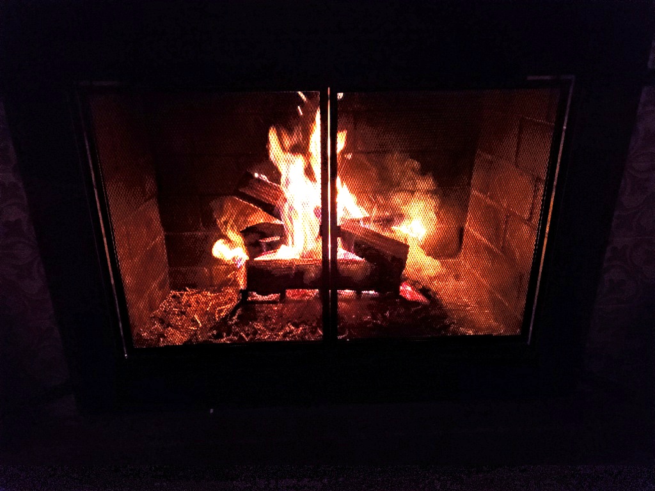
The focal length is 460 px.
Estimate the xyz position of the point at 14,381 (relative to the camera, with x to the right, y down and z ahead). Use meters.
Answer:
(-0.96, 0.42, 1.42)

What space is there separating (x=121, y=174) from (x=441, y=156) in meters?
0.93

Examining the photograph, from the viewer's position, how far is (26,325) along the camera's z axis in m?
1.36

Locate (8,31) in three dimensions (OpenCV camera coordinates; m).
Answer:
(-0.69, -0.46, 1.00)

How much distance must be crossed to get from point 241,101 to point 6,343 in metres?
0.99

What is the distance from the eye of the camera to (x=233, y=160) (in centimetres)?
136

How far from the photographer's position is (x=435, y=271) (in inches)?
56.9

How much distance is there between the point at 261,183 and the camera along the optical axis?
1.42 m

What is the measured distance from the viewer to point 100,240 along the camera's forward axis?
1189 mm

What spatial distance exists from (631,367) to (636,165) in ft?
2.21

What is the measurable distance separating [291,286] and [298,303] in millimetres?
108

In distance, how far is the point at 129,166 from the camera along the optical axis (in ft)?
4.33

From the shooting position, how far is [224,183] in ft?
4.62

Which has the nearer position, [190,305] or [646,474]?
[646,474]

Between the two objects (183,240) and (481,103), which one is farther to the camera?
(183,240)

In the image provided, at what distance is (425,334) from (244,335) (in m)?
0.57

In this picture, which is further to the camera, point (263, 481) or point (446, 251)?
point (446, 251)

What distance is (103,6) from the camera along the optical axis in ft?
3.26

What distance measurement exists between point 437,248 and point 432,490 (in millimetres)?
675

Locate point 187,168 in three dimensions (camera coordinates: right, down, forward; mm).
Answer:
(-429, -235, 1414)

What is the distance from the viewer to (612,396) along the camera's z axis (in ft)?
4.69
